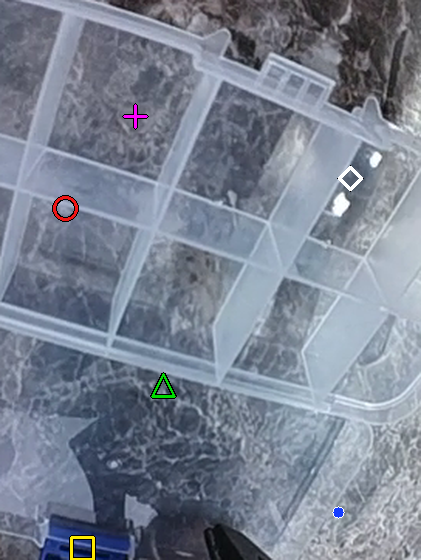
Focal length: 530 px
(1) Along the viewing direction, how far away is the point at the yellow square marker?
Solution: 13.5 centimetres
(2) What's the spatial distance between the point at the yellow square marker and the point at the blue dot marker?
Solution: 8.2 centimetres
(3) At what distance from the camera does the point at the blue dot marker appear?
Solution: 15.8 centimetres
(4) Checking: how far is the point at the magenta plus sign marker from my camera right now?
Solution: 11.1 centimetres
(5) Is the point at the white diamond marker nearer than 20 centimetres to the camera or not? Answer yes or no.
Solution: yes
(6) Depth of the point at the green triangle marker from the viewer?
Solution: 13.2 centimetres
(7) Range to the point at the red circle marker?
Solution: 11.4 centimetres
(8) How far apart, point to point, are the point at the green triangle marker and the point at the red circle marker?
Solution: 5.1 centimetres
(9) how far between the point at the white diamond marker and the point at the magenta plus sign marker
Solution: 5.2 centimetres
